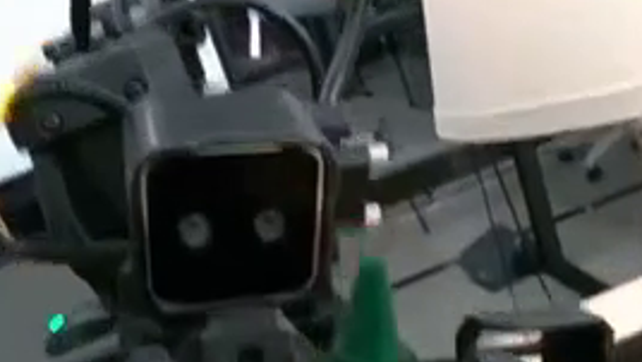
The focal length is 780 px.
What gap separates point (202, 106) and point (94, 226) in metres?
0.07

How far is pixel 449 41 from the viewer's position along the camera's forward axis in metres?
0.45

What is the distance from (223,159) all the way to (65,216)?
0.287ft

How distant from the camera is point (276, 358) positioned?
18.4 centimetres

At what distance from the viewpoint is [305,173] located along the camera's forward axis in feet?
0.62

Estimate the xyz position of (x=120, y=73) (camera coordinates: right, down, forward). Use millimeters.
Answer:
(-63, -33, 241)

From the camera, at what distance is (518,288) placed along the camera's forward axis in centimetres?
273.2

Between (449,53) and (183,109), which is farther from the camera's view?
(449,53)

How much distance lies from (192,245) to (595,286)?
2.58 m

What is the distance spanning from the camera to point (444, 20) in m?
0.45

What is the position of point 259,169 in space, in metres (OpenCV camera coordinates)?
(-0.015, -0.003, 0.187)

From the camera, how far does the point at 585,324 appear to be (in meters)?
0.20

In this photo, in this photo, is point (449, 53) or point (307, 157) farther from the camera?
point (449, 53)

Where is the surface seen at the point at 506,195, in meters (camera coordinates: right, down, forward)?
(0.781, 0.068, 3.381)

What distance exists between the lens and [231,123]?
0.628 feet

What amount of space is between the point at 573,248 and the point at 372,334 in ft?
9.74

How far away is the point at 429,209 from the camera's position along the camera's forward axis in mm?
3704

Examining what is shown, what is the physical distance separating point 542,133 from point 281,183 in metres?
0.24

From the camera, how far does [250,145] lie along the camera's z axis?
0.18 m

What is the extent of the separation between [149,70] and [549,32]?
225mm
